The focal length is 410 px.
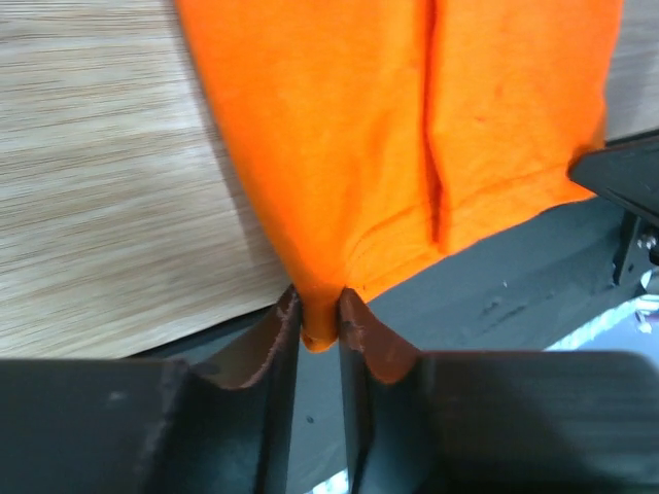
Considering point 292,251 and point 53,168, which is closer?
point 53,168

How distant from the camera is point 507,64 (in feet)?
0.508

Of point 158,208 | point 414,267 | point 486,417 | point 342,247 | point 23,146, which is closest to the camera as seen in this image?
point 486,417

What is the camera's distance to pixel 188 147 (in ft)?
0.374

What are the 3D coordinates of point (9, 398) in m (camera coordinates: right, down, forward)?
(-0.026, 0.012, 0.032)

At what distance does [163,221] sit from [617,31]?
0.683ft

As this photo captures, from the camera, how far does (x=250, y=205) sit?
0.130 metres

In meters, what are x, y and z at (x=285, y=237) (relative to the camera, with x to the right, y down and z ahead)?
(-0.015, -0.004, 0.132)

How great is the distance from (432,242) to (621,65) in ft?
0.465

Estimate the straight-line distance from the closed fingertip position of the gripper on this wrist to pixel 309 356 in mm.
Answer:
30

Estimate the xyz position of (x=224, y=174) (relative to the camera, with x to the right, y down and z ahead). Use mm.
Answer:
(-32, -23, 122)

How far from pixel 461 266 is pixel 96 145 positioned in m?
0.157

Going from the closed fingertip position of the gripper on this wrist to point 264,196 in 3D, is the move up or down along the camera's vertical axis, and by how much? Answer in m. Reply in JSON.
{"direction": "up", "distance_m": 0.035}

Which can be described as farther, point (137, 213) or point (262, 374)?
point (137, 213)

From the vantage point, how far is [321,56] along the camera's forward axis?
119mm

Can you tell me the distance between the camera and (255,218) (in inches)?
5.23

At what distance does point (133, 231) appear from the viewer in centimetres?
11.5

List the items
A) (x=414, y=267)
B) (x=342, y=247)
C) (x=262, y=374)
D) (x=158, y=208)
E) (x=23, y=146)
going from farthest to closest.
(x=414, y=267) → (x=342, y=247) → (x=158, y=208) → (x=23, y=146) → (x=262, y=374)

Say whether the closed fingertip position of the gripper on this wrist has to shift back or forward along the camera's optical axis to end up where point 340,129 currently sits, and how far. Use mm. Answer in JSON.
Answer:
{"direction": "back", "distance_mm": 19}

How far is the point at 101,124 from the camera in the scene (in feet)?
0.333

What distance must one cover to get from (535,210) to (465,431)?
181 mm

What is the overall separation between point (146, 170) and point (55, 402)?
0.091 metres

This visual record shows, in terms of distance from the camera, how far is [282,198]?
0.416 ft

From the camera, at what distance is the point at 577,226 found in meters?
0.234

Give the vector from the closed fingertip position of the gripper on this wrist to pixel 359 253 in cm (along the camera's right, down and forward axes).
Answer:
(1.4, -1.7, 0.0)

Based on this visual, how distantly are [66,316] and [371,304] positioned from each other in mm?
109

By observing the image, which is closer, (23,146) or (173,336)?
(23,146)
